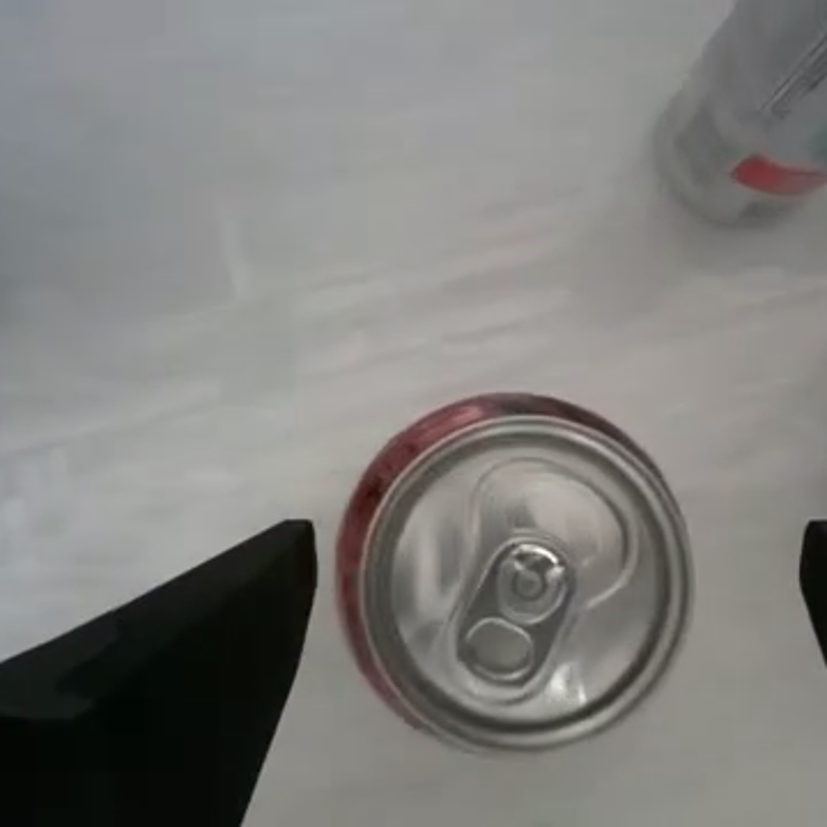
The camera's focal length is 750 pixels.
Need depth of the upright red can located at (520, 573) from the camera. No need to be exact.

12 cm

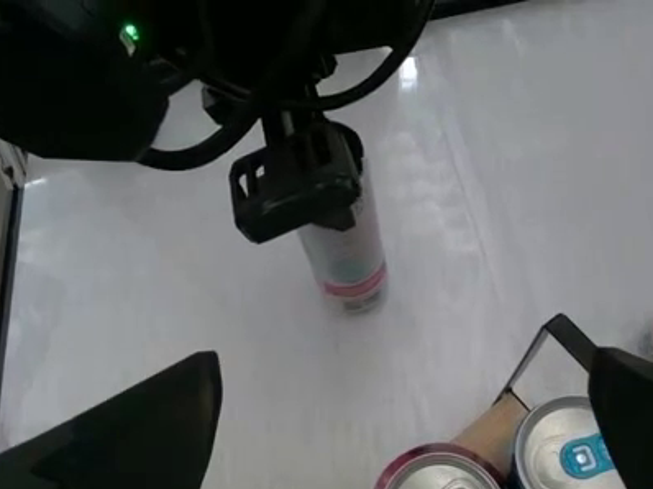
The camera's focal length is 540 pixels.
Need depth of the white canned beverage located at (348, 260) from the camera. No need to be exact.

35 cm

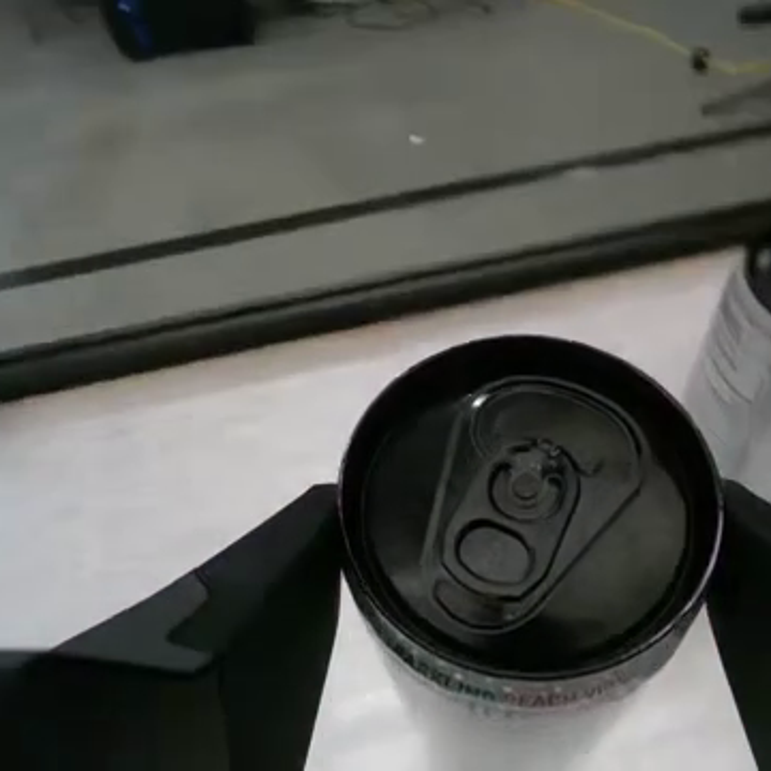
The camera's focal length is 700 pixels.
Need depth of the canned beverage located at (521, 504) from the camera. No need to be exact.

10 cm

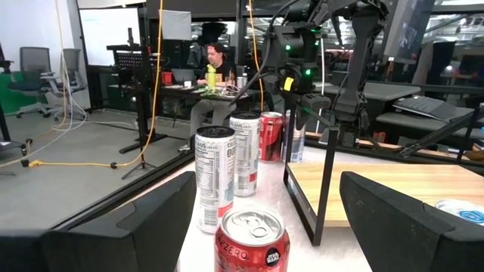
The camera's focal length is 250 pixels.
Need depth of the red can from the camera. No need to be exact.

21 cm

